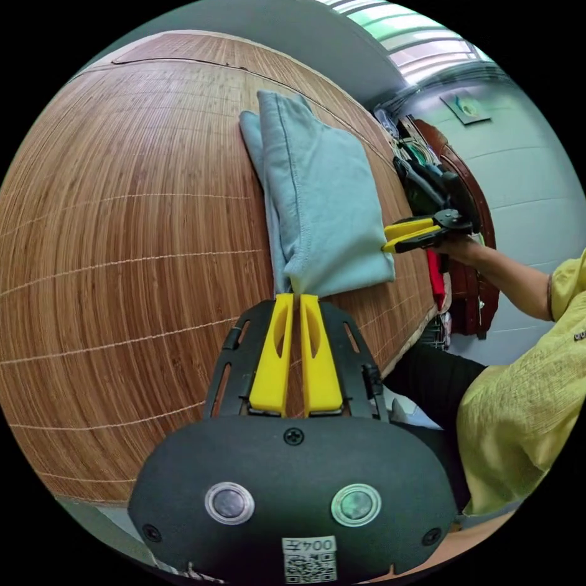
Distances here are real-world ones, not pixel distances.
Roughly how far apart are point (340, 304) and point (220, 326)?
0.17 meters

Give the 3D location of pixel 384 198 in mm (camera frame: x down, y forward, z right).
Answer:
(-319, 496, 304)

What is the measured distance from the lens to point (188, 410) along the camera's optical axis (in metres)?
0.12

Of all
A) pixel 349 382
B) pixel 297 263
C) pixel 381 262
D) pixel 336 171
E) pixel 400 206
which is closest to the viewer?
pixel 349 382

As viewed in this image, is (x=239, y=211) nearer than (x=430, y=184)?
Yes

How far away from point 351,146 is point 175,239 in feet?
1.17

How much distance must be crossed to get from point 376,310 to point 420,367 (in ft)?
0.93

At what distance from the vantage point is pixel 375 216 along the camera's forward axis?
0.879 ft

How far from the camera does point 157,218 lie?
12.4 cm

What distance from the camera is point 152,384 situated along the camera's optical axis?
10.3 centimetres

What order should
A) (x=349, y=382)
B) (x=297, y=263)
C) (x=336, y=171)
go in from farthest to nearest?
1. (x=336, y=171)
2. (x=297, y=263)
3. (x=349, y=382)

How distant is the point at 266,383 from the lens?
0.07m

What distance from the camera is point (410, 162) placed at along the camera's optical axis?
69.7 centimetres

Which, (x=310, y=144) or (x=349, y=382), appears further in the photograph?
(x=310, y=144)

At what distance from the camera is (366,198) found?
0.26 meters

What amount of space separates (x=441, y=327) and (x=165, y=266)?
1625mm

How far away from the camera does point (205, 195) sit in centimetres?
15.5

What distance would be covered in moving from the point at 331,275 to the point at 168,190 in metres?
0.20

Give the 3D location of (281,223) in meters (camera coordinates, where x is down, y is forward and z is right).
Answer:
(-0.072, 0.174, -0.012)

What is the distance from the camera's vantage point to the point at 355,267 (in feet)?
0.78

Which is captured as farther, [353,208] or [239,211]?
[353,208]

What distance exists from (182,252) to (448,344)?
1.69 m

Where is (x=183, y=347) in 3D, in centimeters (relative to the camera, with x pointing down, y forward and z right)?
(4.5, 12.6, -9.2)
